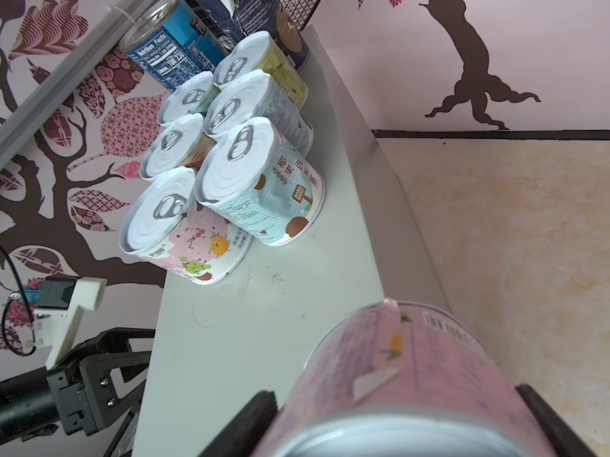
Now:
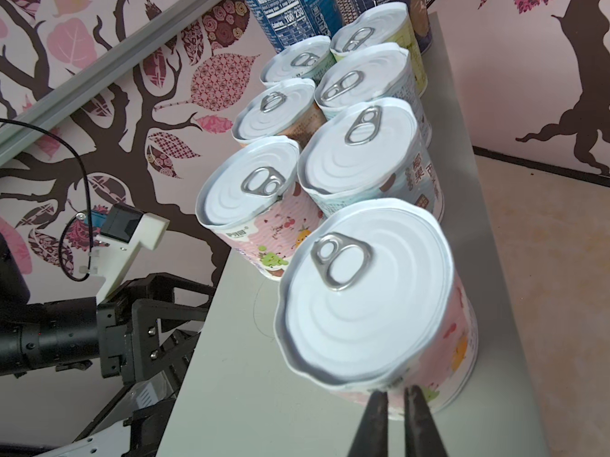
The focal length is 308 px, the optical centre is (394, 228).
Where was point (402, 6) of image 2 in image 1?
[266, 33]
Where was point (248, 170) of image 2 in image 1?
[157, 201]
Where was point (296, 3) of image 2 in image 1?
[174, 48]
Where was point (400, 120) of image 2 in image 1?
[265, 133]
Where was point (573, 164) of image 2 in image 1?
[476, 126]
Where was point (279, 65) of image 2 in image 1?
[173, 106]
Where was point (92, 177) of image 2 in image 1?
[17, 252]
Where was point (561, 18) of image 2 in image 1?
[427, 5]
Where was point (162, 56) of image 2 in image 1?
[63, 116]
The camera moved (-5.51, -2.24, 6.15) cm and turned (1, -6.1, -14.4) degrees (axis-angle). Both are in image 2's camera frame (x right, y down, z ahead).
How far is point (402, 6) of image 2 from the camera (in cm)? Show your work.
Same point in image 1: (266, 33)
Lens distortion: small, but non-square pixels can throw off triangulation
Estimated depth ~ 26.4 cm
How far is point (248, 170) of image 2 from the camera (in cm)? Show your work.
Same point in image 1: (157, 201)
Lens distortion: small
Without the rotation = (157, 201) rotated by (-1, 6.1, 14.4) degrees = (218, 158)
Disparity in x = 218 - 248 = -30 px
Pixels from centre = 218 - 394 = -176 px
Depth = (focal length * move right - pixels from centre * move ahead) / disparity = (308 * (-5.51) - (-176) * 6.15) / (-30) = (-1697.08 - (-1082.4)) / (-30) = -614.68 / (-30) = 20.5 cm
